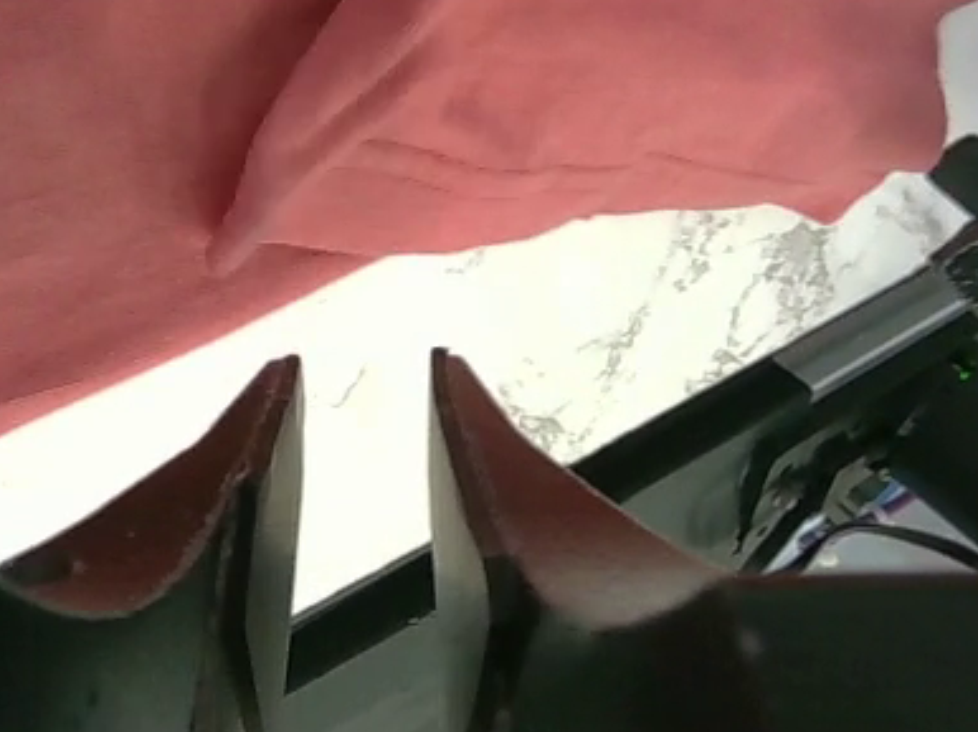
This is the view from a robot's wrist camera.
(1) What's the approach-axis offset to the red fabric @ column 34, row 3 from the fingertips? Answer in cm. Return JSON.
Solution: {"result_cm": 3.2}
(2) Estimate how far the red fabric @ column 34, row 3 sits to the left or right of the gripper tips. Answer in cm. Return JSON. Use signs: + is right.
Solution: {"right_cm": -4.4}
